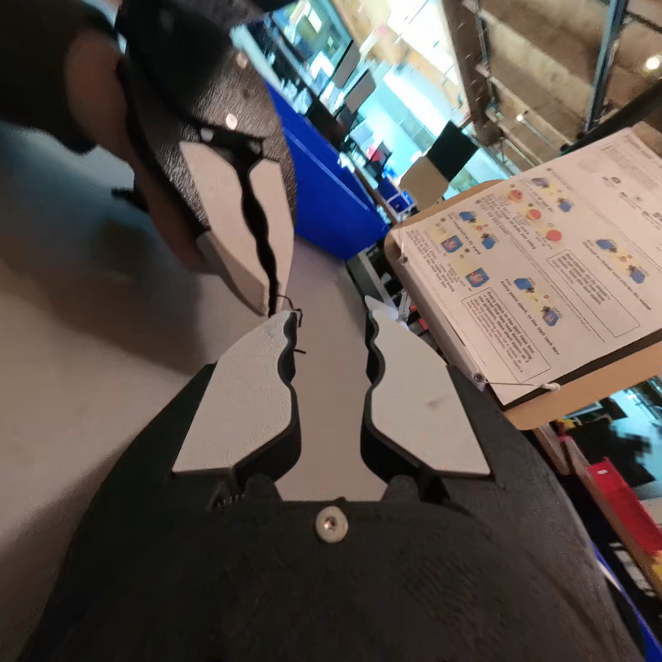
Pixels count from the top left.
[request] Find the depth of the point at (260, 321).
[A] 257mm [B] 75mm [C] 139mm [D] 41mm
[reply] [A]
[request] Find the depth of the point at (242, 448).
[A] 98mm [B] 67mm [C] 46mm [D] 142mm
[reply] [B]
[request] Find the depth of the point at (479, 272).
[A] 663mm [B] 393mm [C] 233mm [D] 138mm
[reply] [B]
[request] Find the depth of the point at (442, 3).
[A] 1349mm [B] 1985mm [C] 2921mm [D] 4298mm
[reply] [D]
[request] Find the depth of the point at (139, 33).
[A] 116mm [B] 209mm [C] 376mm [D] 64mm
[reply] [A]
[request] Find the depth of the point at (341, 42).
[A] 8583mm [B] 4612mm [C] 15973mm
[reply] [B]
